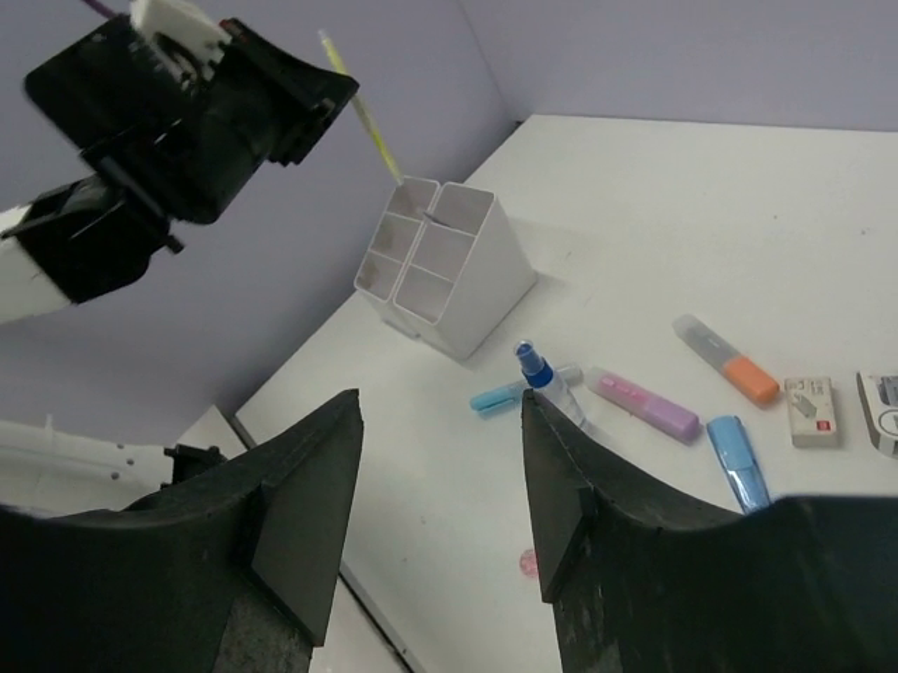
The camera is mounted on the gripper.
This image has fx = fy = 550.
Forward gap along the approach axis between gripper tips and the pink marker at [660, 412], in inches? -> 6.8 inches
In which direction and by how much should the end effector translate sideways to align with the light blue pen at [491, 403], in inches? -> 1.4 inches right
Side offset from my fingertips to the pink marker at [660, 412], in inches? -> 6.9 inches right
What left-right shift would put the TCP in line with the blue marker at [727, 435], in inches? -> 8.5 inches right
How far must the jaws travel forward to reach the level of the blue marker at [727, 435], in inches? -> 5.5 inches
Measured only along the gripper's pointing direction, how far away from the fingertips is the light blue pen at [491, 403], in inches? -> 9.1 inches
